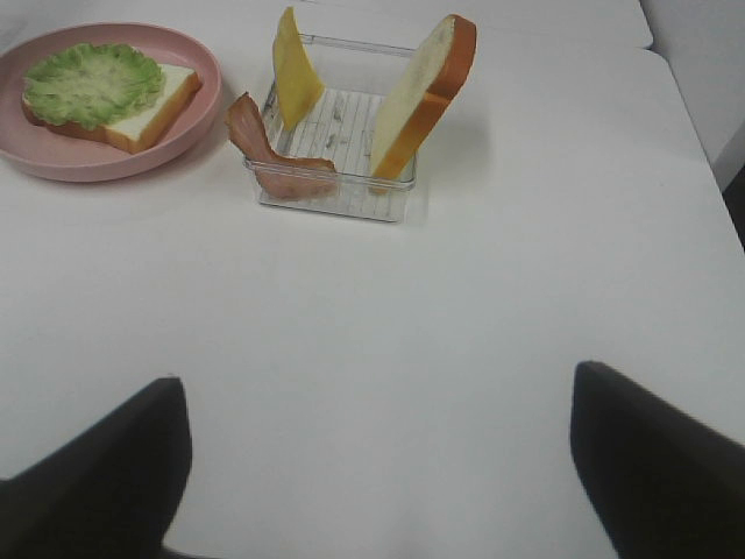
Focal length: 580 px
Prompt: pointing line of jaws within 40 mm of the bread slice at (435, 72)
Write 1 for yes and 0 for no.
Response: 0

